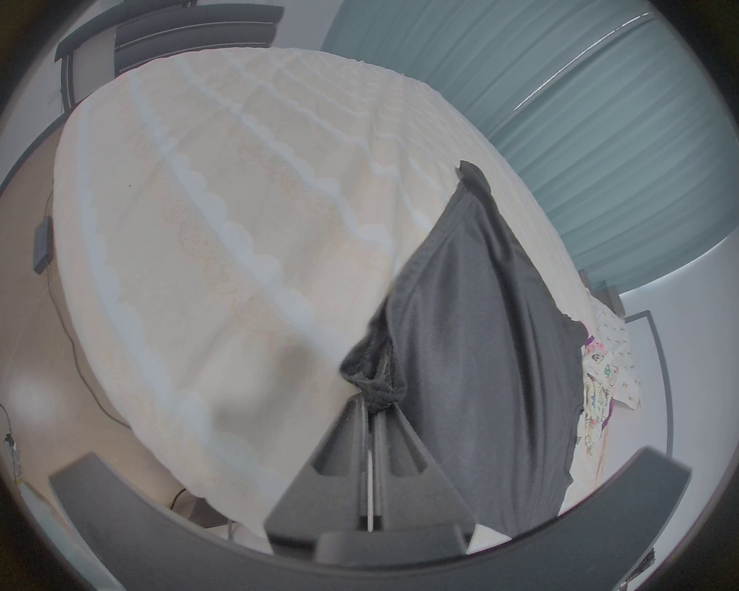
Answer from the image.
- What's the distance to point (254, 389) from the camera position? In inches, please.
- Around 3.3 inches
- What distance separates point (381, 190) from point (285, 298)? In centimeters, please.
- Around 13.0 centimeters
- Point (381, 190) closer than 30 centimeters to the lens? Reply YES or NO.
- YES
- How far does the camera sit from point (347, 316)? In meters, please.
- Around 0.119 meters
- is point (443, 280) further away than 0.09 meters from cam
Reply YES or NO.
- YES
